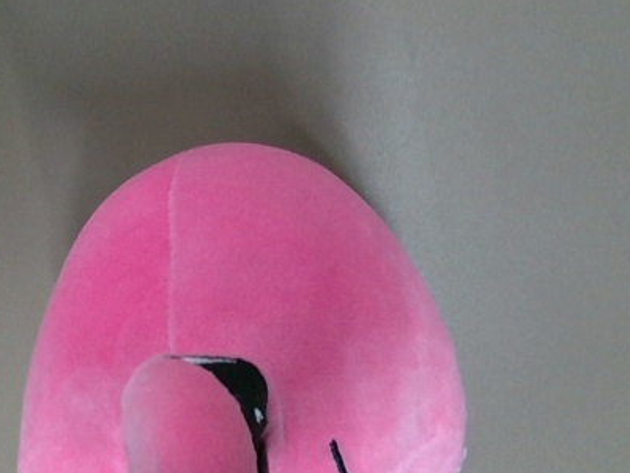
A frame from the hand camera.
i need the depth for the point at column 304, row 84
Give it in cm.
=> Close to 27.5 cm.
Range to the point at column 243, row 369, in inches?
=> About 7.0 in.
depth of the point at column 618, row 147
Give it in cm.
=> Roughly 28.3 cm from the viewpoint.
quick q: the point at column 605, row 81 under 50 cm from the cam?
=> yes
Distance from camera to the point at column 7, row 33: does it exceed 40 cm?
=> no
